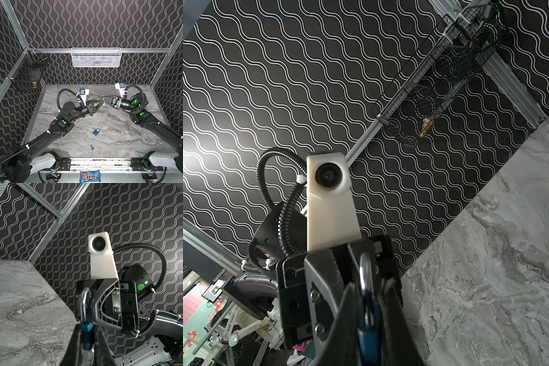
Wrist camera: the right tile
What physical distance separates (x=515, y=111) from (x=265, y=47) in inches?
32.46

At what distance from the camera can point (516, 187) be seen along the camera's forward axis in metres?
0.553

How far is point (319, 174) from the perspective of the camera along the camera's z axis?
6.48 inches

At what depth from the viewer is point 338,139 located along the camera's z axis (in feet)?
2.167

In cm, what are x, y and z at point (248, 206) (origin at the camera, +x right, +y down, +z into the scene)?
(-38.9, 7.1, 68.4)

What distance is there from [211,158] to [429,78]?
0.728 metres

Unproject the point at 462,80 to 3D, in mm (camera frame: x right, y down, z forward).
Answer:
(287, -286, 598)

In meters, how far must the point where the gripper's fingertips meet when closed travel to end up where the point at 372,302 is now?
0.019

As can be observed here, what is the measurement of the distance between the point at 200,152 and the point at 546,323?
912mm

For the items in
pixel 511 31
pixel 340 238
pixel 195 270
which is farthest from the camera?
pixel 195 270

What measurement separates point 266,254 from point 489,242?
0.510m

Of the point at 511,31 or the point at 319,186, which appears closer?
the point at 319,186

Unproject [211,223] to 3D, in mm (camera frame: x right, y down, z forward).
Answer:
(-509, 126, 687)

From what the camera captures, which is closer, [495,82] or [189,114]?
[189,114]

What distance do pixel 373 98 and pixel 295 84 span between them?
241 millimetres

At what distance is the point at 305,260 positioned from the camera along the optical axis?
0.150 metres

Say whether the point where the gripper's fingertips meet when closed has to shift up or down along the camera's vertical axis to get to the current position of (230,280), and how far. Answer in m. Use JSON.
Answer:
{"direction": "down", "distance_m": 0.146}

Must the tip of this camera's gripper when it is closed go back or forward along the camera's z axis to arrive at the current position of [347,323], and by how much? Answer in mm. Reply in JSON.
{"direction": "back", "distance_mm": 25}

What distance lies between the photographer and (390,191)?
71.6cm

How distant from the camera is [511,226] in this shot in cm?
49.3

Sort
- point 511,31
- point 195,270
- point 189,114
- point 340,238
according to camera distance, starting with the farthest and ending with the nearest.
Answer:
point 195,270 > point 189,114 > point 511,31 > point 340,238

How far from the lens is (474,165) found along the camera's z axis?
719 mm

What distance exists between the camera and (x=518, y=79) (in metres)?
0.636

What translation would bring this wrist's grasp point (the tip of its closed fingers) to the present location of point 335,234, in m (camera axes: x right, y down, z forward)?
(-0.028, -0.005, 0.090)

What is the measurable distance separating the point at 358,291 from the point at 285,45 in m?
0.699

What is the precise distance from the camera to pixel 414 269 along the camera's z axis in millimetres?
679
